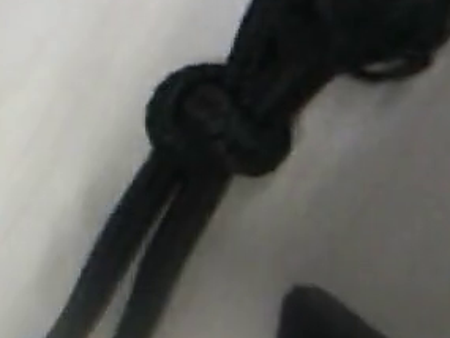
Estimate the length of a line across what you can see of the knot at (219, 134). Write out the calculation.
Physical span ≈ 2.3 cm
Edge pixels: (163, 82), (262, 174)
Span in the image = √((262 - 163)² + (174 - 82)²) = 135 px
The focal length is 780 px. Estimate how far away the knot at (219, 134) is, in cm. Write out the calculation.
Distance from the camera = focal length · physical span / span in the image = 780 · 2.3 / 135 = 13.3 cm
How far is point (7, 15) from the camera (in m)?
0.15
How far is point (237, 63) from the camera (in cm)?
12.4
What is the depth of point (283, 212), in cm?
13.3
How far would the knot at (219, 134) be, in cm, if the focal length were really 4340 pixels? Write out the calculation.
Distance from the camera = focal length · physical span / span in the image = 4340 · 2.3 / 135 = 73.9 cm
